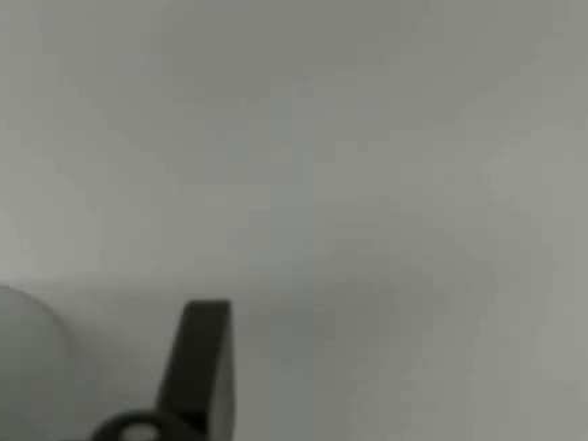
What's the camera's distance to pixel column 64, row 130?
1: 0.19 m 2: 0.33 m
2: 0.33 m
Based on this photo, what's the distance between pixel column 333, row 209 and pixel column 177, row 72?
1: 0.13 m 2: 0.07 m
2: 0.07 m
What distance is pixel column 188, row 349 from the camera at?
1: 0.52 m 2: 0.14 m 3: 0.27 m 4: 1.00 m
2: 0.14 m
